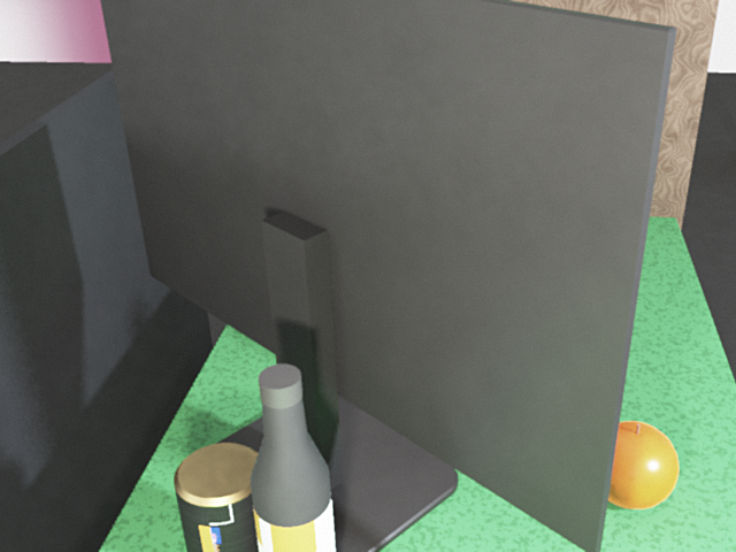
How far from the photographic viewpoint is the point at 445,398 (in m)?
0.651

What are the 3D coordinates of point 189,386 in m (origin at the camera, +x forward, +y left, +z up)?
(1.500, 0.317, -0.197)

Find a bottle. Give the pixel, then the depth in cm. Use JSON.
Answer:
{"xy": [289, 472], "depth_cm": 60.9}

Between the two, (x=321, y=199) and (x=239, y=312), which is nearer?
(x=321, y=199)

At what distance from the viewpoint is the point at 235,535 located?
2.223 ft

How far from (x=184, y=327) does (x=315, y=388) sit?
77.4 centimetres

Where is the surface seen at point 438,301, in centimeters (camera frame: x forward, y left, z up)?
(61.6, -5.2, -1.9)

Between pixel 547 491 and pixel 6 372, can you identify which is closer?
pixel 547 491

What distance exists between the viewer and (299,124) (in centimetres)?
66.1

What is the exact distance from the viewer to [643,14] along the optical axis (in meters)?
1.177

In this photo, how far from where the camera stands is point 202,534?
67.6 centimetres

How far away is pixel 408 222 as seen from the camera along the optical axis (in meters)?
0.608

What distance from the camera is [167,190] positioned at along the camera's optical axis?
865 mm

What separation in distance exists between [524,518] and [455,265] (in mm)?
312

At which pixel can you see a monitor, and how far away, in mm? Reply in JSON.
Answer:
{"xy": [409, 229], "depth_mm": 610}

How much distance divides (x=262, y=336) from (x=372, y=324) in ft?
0.587

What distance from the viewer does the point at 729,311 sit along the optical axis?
261.9 centimetres

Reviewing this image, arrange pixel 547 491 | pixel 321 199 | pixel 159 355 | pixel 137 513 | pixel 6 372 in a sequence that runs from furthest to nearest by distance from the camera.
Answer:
pixel 159 355 → pixel 6 372 → pixel 137 513 → pixel 321 199 → pixel 547 491

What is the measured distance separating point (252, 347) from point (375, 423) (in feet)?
0.729
